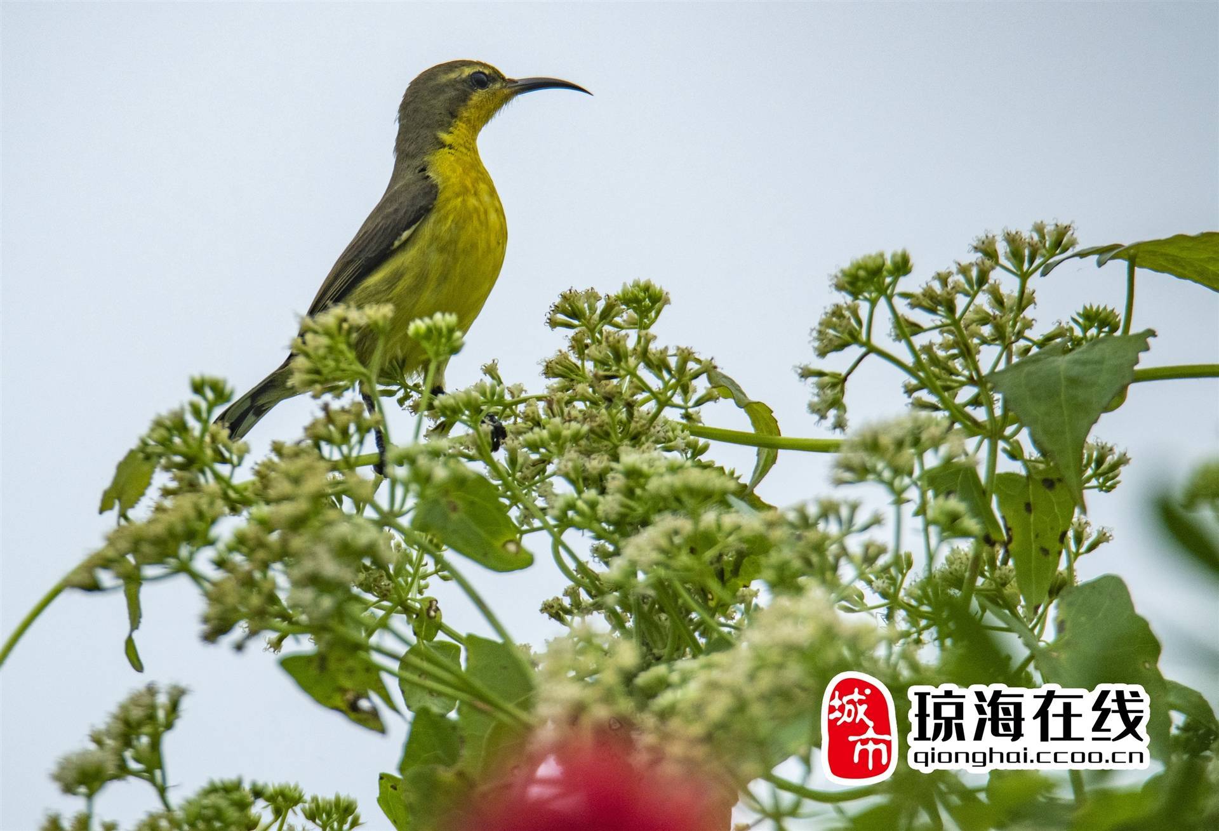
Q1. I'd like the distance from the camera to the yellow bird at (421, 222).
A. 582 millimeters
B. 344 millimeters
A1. B

